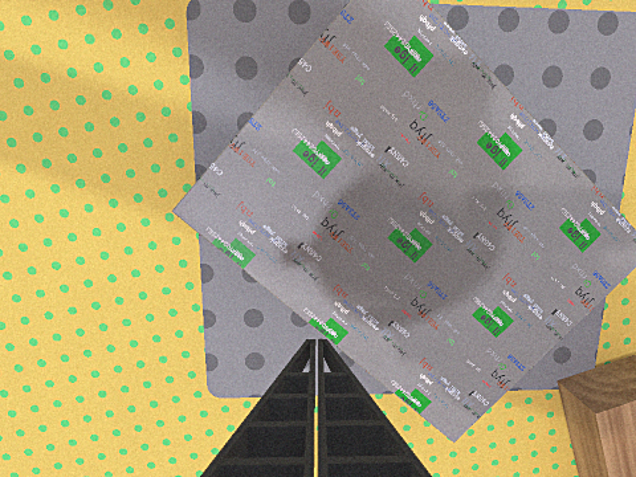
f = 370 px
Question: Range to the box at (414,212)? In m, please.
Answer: 0.201

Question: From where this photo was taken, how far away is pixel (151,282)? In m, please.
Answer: 0.237

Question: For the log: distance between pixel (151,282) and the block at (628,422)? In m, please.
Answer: 0.307

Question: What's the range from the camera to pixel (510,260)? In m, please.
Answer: 0.208

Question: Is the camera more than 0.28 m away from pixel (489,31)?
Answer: no

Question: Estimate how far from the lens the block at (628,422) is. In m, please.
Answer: 0.221

